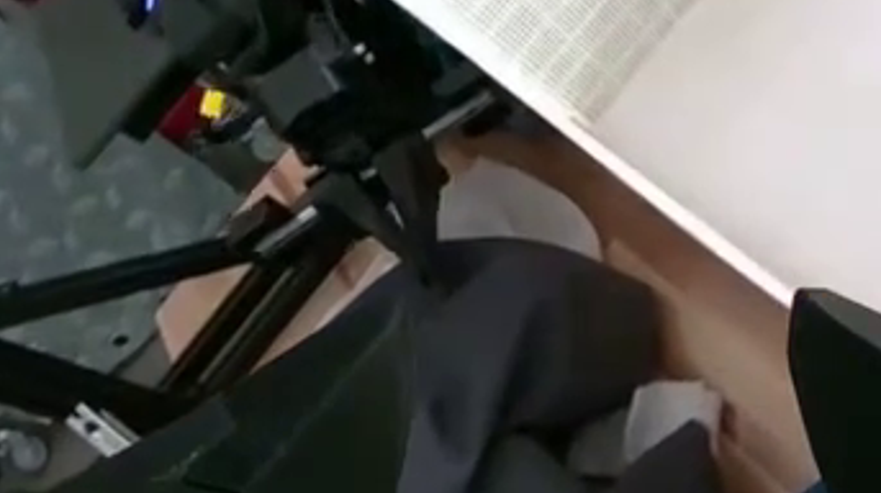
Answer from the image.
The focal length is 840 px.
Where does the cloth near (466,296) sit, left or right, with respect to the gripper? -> left
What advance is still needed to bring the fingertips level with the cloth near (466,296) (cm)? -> 32.5
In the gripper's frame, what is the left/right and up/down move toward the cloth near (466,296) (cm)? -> 4.8 to the left, 17.2 down
